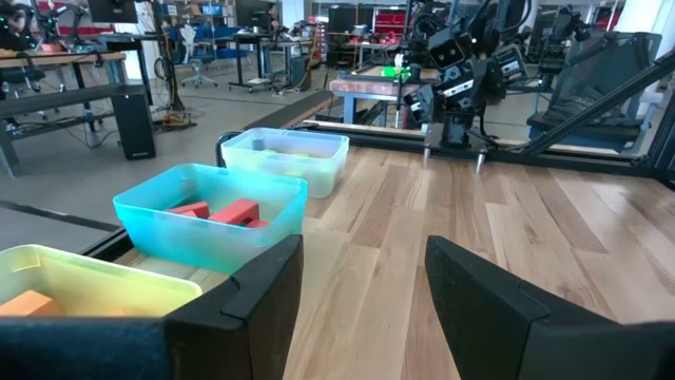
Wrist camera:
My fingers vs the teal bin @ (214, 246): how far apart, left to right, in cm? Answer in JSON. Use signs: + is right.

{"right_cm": -13.4}

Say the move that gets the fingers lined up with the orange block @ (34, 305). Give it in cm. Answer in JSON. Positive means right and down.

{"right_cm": -25.1, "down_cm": 11.8}

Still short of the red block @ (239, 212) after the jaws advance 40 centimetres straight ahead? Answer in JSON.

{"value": false}

